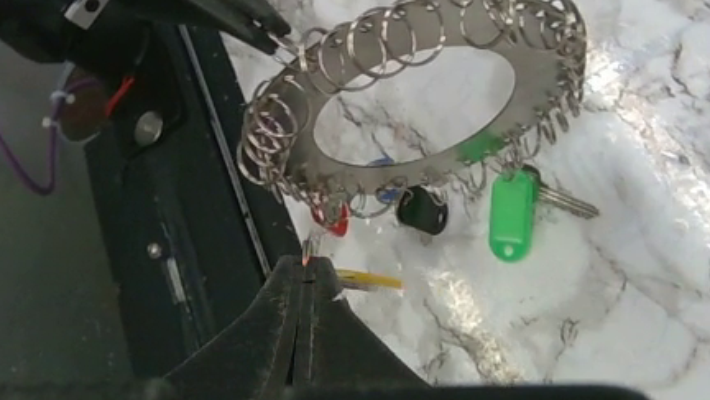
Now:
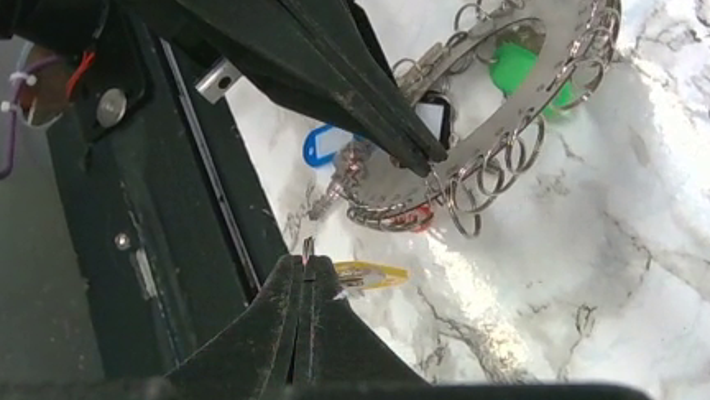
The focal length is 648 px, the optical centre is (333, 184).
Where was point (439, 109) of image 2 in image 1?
moved
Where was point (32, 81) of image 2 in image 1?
[71, 99]
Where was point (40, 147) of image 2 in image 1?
[78, 161]
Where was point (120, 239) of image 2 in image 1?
[152, 248]
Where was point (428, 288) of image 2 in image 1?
[432, 300]
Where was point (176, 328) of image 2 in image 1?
[202, 330]
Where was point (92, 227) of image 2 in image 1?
[126, 236]
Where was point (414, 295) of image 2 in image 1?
[421, 306]
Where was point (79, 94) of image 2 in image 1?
[118, 115]
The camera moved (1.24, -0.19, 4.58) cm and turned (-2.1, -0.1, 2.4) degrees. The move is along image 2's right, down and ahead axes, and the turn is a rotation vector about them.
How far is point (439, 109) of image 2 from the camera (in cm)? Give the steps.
Same point in image 1: it moved, so can't triangulate
Depth ≈ 23.4 cm
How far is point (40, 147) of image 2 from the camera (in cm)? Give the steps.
Same point in image 1: (78, 161)
Lens distortion: small
Corrected for the turn = (78, 161) rotated by (2.1, 0.1, -2.4) degrees = (78, 148)
Shift in x = 78 − 40 = 38 px
Pixels from centre = 78 − 333 = -255 px
Depth = (focal length × move right − pixels from centre × move ahead) ÷ shift = (648 × 1.24 − (-255) × 4.58) ÷ 38 = (803.52 − (-1167.9)) ÷ 38 = 1971.42 ÷ 38 = 51.9 cm
